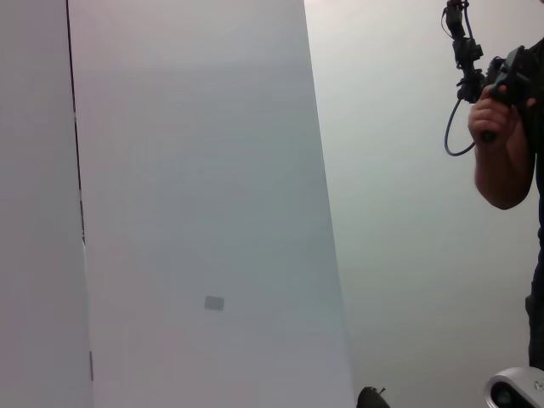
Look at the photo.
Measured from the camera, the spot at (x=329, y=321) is 81 cm away.
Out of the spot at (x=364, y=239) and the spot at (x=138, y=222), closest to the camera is the spot at (x=138, y=222).
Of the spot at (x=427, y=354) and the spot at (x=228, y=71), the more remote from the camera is the spot at (x=427, y=354).
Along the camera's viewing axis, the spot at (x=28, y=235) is 69 cm out.
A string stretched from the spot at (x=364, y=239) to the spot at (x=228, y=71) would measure 106 cm.
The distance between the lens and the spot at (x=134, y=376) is 80 cm.
